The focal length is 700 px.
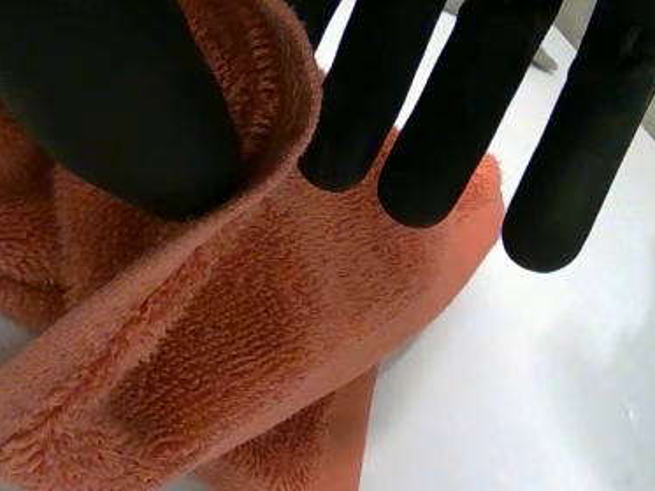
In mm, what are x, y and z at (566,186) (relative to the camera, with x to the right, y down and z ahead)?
(41, -10, 119)

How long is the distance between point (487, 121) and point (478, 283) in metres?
0.152

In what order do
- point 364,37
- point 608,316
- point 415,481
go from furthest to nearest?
point 608,316 → point 415,481 → point 364,37

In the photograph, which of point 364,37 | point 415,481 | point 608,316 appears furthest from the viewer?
point 608,316

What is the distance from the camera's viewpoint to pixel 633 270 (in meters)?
0.377

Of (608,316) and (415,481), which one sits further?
(608,316)

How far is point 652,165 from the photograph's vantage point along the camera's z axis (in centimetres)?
53.3

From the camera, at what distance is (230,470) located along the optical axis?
0.523 feet

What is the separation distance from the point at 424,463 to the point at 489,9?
0.131 m

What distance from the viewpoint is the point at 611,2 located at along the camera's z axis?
0.114 meters

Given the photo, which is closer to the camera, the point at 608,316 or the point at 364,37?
the point at 364,37

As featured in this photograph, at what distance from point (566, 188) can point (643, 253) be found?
1.044 ft

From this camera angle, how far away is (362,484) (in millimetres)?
184

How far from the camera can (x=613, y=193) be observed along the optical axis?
0.434 meters

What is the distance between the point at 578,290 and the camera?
1.060ft

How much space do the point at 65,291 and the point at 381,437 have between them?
0.317ft

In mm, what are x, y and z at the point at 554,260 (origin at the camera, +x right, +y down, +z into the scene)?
(40, 3, 123)

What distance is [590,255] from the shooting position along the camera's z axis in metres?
0.355

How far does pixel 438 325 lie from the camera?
245 millimetres

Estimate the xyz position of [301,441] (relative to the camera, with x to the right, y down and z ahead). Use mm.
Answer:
(-7, 49, 174)

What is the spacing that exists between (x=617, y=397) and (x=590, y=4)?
0.420 metres
